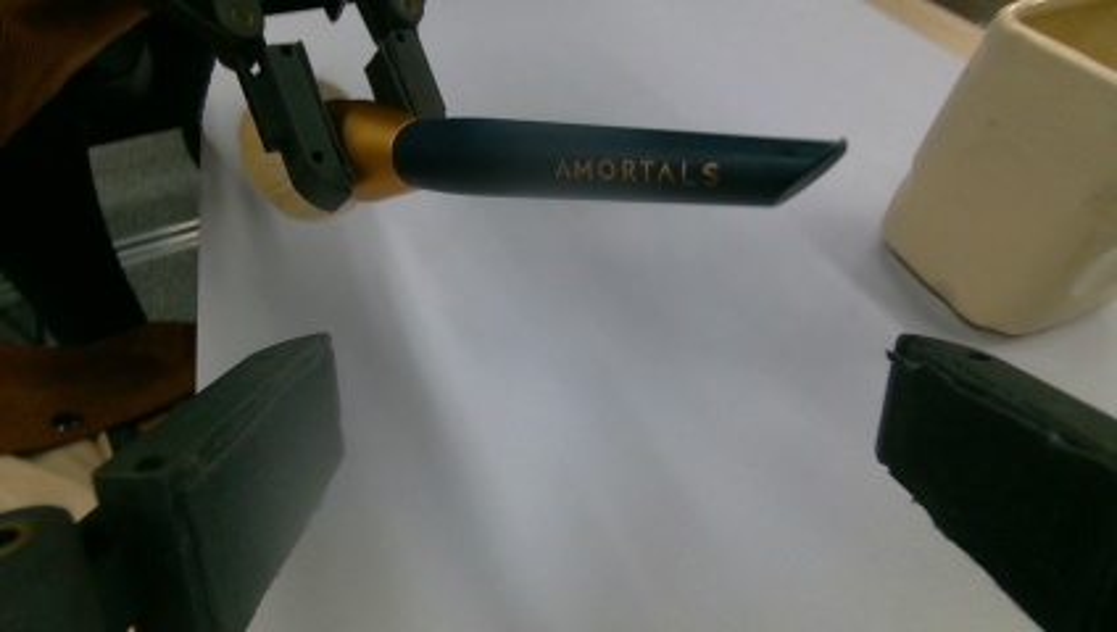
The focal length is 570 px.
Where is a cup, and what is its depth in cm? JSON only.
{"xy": [1002, 209], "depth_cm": 21.5}
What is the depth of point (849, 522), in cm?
19.5
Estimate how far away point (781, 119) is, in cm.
34.3
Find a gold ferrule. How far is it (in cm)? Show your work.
Pixel: (370, 125)
Opposite edges: (370, 104), (370, 201)
Size in pixels = 201 - 104 = 97 px
Physical size: about 2.5 cm
Distance from the camera = focal length * physical size / size in pixels = 570 * 2.5 / 97 = 14.7 cm
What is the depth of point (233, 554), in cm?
6.2
